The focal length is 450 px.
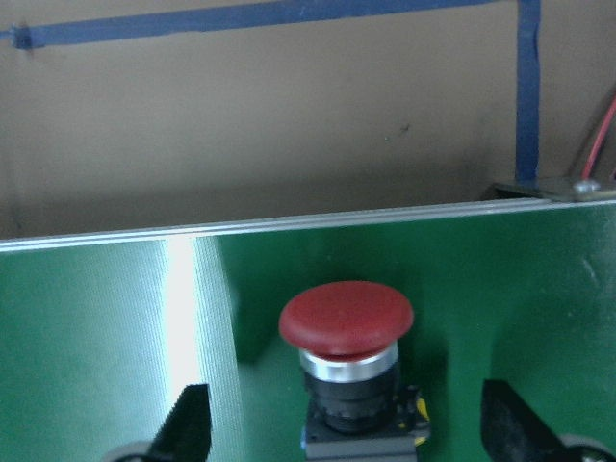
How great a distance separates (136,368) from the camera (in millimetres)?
164

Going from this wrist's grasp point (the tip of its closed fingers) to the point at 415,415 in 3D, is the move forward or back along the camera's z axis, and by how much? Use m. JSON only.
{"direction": "back", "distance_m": 0.019}

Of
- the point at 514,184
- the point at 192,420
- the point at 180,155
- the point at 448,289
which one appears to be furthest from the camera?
the point at 180,155

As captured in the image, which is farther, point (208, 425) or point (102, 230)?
point (102, 230)

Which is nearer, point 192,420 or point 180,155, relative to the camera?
point 192,420

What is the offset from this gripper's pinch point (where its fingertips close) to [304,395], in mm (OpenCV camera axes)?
(-14, 1, 0)

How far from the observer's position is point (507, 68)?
0.20m

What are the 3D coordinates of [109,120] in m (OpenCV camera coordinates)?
(-0.098, -0.054, 0.218)

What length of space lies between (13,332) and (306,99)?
154mm

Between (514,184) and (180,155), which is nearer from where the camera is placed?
(514,184)

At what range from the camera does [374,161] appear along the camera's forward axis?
0.21 meters

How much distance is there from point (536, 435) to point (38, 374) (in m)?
0.17

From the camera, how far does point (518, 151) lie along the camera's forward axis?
0.21 meters

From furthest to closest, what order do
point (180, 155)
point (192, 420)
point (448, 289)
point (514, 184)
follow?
point (180, 155) → point (514, 184) → point (448, 289) → point (192, 420)

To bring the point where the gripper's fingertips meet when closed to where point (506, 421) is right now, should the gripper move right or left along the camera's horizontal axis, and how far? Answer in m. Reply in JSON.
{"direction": "right", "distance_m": 0.044}

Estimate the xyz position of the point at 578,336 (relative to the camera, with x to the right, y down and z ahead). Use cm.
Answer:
(9.0, 3.5, 15.0)

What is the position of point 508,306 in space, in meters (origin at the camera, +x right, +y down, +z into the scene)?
(0.066, 0.025, 0.149)

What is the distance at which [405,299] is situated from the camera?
14.0 cm

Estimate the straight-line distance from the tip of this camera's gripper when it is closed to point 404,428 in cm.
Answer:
2.9

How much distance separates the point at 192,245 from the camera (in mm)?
153

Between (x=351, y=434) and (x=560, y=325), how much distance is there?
7.8 cm

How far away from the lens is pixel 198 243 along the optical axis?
6.00 inches

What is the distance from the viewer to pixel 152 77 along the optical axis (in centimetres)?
21.4

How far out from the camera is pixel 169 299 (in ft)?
0.52

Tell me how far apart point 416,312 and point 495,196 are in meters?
0.09

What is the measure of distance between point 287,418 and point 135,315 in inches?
2.61

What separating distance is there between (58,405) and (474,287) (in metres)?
0.16
